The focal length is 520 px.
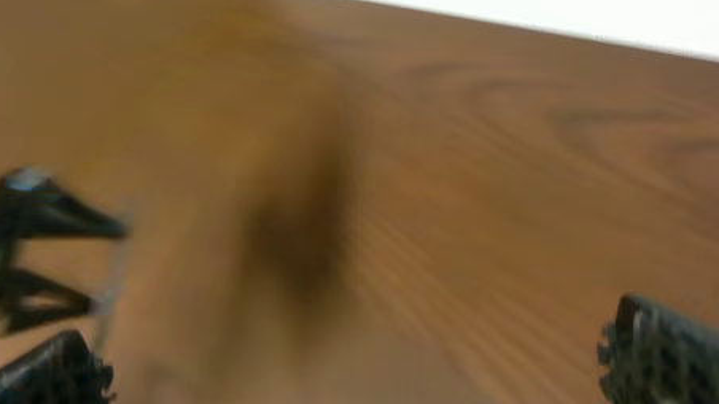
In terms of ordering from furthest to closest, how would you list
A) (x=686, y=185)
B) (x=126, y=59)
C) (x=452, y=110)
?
(x=126, y=59), (x=452, y=110), (x=686, y=185)

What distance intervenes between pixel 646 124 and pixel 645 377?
43.0cm

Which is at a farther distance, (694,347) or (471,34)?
(471,34)

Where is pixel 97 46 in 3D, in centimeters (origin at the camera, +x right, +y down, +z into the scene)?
(-45.7, -27.0, 85.7)

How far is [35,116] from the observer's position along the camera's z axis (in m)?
0.843

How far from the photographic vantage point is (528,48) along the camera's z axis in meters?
0.563

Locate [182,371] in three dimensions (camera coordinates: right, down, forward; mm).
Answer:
(-192, 182, 560)

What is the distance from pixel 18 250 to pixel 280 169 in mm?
338

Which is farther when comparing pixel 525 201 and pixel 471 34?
pixel 471 34

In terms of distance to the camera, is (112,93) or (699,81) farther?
(112,93)

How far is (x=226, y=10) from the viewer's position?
3.196 feet

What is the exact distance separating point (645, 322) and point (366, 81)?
606mm

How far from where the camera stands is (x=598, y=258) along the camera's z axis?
41.6 cm

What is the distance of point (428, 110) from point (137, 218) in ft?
1.509

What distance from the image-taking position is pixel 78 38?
2.728 feet

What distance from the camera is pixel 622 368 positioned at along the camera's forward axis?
0.306 ft

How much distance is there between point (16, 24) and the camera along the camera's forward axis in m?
0.768

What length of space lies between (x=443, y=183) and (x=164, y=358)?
0.365 m

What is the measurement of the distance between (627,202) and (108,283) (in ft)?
2.088

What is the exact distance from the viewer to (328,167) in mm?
616

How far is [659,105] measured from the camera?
457 mm

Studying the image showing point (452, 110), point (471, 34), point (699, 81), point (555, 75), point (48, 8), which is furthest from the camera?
point (48, 8)

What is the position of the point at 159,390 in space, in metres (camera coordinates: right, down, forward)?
(-0.216, 0.203, 0.560)
